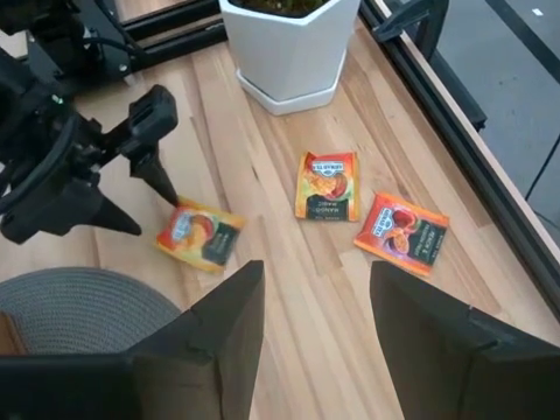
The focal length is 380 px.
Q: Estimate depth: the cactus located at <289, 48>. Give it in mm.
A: 347
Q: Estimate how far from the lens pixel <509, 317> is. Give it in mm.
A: 332
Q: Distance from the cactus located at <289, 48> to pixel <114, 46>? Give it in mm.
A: 255
